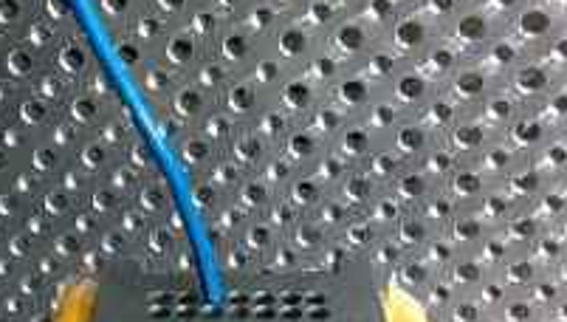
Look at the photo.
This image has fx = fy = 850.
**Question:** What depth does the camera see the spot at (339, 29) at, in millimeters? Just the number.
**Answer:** 296

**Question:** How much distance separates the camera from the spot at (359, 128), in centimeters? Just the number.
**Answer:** 31.3

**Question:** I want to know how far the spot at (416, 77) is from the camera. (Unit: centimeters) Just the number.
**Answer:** 30.2

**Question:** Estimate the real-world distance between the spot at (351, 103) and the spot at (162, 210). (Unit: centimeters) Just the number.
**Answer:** 8.6

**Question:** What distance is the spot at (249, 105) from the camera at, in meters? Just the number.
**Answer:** 0.313

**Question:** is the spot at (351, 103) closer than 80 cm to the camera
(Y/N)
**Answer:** Y

